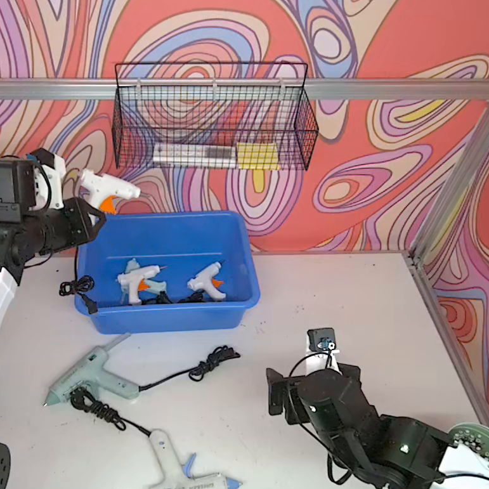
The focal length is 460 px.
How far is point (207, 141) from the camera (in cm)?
103.0
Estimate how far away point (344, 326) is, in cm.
110.3
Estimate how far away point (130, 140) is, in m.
1.030
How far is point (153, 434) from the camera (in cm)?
90.2
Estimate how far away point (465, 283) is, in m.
1.086
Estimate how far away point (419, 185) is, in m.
1.118
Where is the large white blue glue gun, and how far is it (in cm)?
(176, 486), 81.5 cm
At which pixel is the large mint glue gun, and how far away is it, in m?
(93, 370), 0.980 m
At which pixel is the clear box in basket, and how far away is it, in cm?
(200, 155), 83.7 cm
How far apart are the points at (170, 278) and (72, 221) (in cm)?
49.6
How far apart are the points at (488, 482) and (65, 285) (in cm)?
66.7
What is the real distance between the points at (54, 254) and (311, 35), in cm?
63.8
